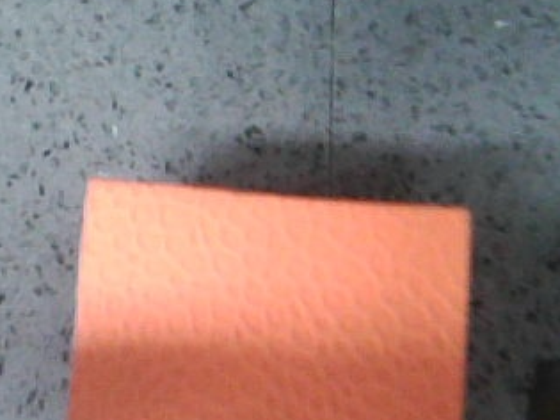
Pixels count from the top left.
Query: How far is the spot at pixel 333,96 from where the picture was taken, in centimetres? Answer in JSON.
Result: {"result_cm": 20.3}
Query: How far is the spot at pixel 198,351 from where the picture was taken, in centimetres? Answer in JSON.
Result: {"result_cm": 13.6}
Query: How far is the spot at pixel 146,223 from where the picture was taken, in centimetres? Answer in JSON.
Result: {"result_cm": 13.9}
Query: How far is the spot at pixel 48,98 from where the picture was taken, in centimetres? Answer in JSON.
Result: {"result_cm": 20.3}
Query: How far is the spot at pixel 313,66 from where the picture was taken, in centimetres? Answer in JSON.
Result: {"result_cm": 20.4}
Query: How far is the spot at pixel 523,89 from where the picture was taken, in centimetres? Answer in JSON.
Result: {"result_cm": 20.4}
